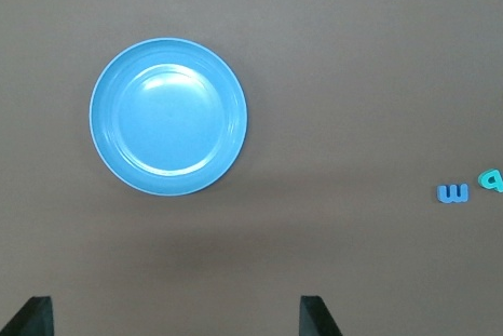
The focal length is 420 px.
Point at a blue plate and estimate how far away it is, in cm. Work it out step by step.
Pixel: (168, 104)
Edge pixels: (168, 38), (168, 195)
Size in pixels = 195 − 38 = 157 px
Physical size ≈ 19.6 cm
Distance = focal length × physical size ÷ size in pixels = 420 × 19.6 ÷ 157 = 52.4 cm
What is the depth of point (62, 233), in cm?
57.2
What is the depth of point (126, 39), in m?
0.54
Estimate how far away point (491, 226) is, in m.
0.55
